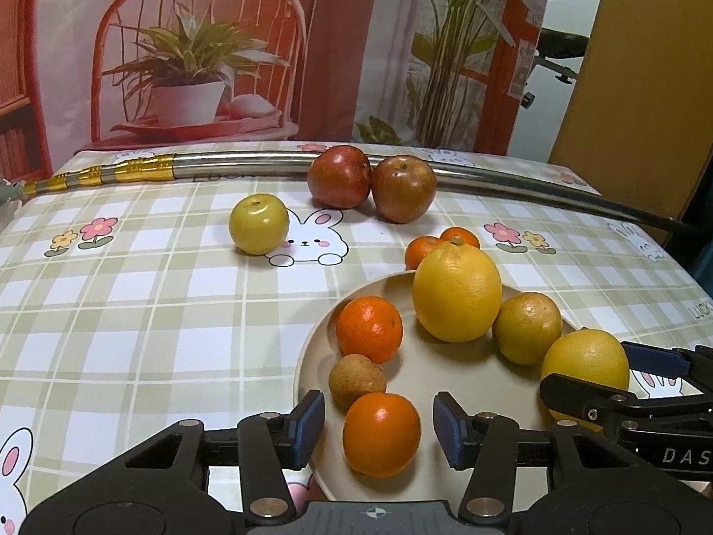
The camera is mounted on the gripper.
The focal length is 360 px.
the orange at (x=382, y=429) or the beige plate at (x=425, y=367) in front: The orange
measured distance the orange at (x=382, y=429) to the yellow-green fruit at (x=259, y=220): 17.6 centimeters
the orange at (x=382, y=429) width estimate: 3.1 centimeters
the yellow-green fruit at (x=259, y=220) range from camera: 24.2 centimeters
